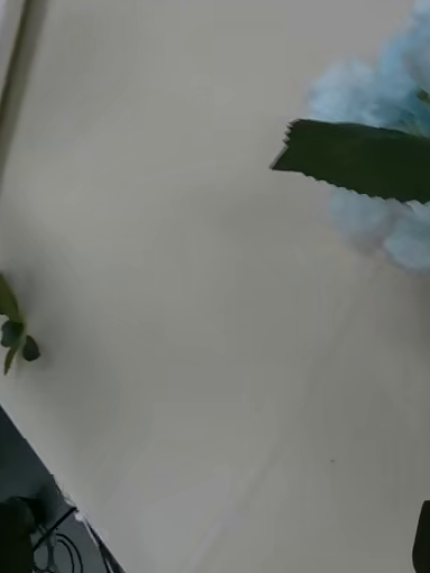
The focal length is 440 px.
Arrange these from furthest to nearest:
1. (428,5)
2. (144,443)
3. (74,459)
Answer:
(74,459) → (144,443) → (428,5)

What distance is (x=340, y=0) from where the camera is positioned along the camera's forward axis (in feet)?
1.003

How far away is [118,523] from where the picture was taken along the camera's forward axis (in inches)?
16.94

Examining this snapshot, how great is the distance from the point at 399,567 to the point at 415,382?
0.121m

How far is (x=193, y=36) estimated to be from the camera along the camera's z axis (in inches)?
14.97

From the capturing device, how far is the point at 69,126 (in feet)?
1.571

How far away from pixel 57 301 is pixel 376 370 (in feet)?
1.136

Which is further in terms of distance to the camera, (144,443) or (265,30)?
(144,443)

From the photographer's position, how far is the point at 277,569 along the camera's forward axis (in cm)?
32.8

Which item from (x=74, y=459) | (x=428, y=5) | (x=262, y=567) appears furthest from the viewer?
(x=74, y=459)

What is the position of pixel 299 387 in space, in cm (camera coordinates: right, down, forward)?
(6.1, 7.4, 32.0)

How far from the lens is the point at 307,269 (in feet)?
1.042

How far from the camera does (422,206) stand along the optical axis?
0.268 m

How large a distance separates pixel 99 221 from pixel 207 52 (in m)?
0.188

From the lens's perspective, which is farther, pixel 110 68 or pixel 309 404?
pixel 110 68

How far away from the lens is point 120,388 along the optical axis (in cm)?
42.9

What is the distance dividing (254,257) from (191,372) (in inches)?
4.51

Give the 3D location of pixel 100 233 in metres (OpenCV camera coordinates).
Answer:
(-0.116, -0.053, 0.447)

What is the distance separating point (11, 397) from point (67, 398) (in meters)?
0.116

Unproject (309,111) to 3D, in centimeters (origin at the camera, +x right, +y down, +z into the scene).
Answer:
(6.7, -12.5, 31.7)

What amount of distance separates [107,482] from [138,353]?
0.467 feet

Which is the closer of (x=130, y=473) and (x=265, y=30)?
(x=265, y=30)

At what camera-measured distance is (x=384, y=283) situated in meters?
0.286
